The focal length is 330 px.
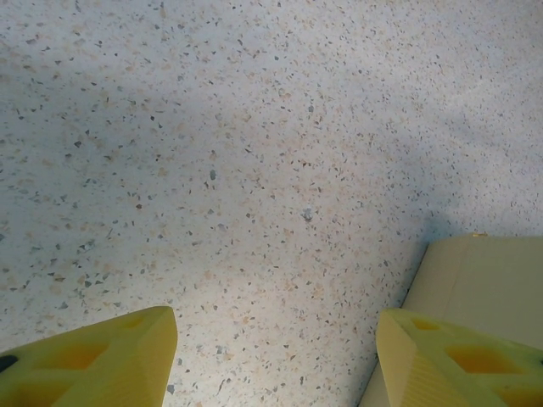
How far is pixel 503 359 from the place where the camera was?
64mm

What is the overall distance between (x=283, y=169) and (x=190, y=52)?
84mm

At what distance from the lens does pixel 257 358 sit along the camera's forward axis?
0.174 metres

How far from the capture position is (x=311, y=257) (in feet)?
0.660

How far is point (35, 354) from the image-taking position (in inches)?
2.56

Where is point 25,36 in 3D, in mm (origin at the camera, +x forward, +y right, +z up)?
(144, -109, 74)

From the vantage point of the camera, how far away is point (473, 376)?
0.058 m

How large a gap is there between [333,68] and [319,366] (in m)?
0.198

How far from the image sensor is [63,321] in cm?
13.5

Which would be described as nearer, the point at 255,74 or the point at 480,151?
the point at 255,74

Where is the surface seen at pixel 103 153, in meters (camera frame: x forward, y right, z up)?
(0.153, -0.078, 0.023)

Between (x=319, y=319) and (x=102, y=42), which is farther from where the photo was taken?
(x=319, y=319)

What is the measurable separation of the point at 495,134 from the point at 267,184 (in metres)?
0.279

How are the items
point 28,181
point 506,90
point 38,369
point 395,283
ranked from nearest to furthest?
1. point 38,369
2. point 28,181
3. point 395,283
4. point 506,90

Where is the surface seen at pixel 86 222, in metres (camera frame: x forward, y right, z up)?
(0.145, -0.082, -0.009)

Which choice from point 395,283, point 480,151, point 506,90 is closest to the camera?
point 395,283

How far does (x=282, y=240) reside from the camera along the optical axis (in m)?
0.193

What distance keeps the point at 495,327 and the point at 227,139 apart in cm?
16.6

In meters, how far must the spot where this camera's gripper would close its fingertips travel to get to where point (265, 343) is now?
0.095

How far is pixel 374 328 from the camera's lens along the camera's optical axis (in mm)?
217

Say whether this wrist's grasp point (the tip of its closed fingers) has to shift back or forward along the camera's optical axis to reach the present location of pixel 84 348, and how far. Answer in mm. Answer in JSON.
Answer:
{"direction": "back", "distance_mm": 22}

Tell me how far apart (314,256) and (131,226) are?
0.346 ft

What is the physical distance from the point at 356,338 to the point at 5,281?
0.610ft

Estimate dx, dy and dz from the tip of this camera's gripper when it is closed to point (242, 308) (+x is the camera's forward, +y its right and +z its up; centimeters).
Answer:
(8.1, -1.7, -2.1)

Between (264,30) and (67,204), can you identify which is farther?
(264,30)

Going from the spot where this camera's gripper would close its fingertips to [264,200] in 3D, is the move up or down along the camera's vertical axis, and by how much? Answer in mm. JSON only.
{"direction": "up", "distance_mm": 36}

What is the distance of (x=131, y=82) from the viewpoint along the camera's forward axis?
0.539 feet
